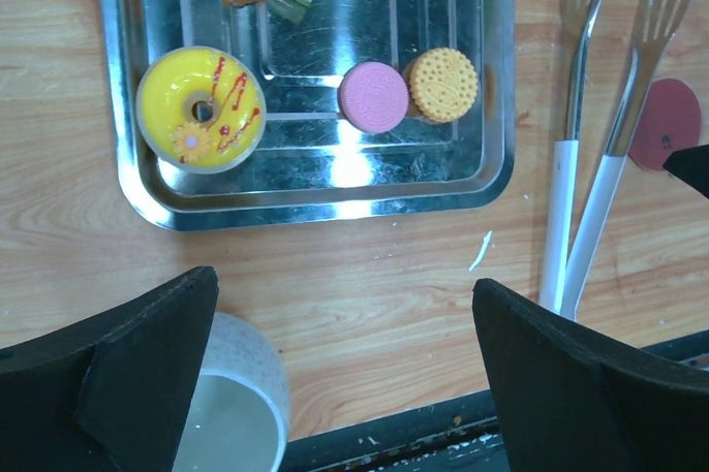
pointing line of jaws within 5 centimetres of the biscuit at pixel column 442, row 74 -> no
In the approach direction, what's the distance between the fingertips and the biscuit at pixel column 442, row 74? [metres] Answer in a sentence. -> Measured along the approach axis, the fingertips are short of the biscuit at pixel column 442, row 74 by 0.186 metres.
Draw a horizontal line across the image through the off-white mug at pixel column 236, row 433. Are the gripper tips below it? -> No.
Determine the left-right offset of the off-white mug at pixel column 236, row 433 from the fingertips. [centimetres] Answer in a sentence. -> For the fingers to line up with the off-white mug at pixel column 236, row 433, the hand should shift 6.2 centimetres to the left.
